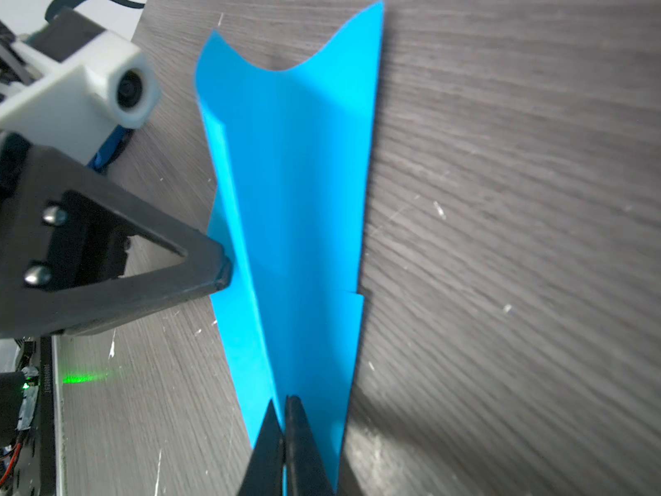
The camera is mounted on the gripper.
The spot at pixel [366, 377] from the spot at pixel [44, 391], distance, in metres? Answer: ~0.326m.
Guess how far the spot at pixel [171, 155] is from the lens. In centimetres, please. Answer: ~19.5cm.
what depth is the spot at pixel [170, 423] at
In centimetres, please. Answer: ~13.3cm.
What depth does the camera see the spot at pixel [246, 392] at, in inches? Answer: ~4.3in.
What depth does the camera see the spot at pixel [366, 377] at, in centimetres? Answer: ~8.9cm.
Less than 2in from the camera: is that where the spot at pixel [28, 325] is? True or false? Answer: False.
